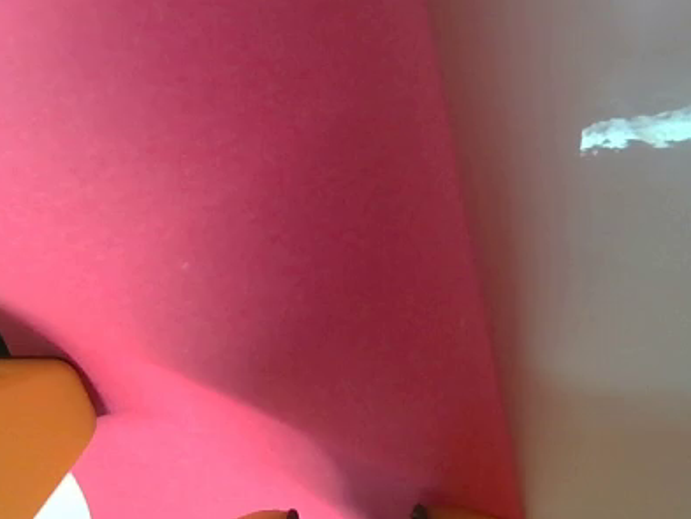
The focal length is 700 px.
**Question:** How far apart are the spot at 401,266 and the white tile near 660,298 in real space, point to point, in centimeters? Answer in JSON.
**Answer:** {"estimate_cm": 3}

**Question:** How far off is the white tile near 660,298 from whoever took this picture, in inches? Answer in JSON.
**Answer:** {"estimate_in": 3}

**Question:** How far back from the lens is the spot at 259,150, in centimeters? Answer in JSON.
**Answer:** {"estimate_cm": 8}

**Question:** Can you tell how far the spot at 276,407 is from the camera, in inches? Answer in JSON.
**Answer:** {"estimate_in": 4}

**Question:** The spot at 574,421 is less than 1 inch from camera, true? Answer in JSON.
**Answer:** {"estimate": false}

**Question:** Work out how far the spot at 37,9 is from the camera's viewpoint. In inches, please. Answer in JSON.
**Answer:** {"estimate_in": 3}

